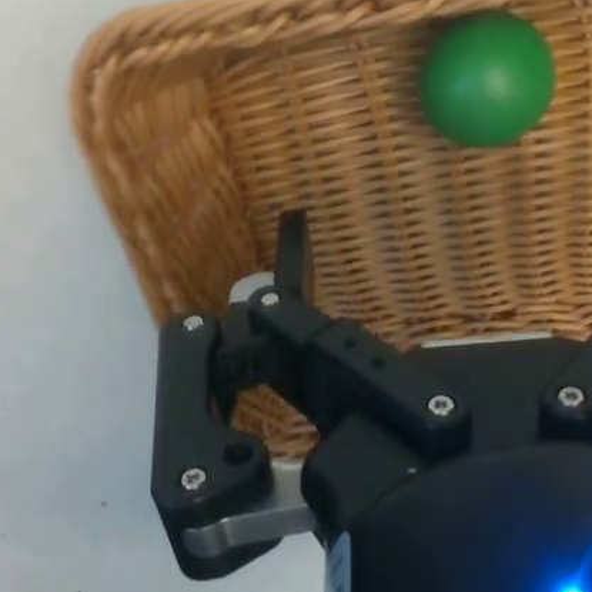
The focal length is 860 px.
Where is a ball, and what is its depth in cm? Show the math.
Location: (488, 77)
Opposite edges: (457, 144), (517, 16)
Size in the image = sqrt((517 - 457)**2 + (144 - 16)**2) = 141 px
Physical size ~ 4.3 cm
Distance = focal length * physical size / size in the image = 860 * 4.3 / 141 = 26.2 cm
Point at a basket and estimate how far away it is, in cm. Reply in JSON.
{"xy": [166, 189], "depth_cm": 30.2}
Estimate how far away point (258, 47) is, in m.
0.304
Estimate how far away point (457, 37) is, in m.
0.270
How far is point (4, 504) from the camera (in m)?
0.485
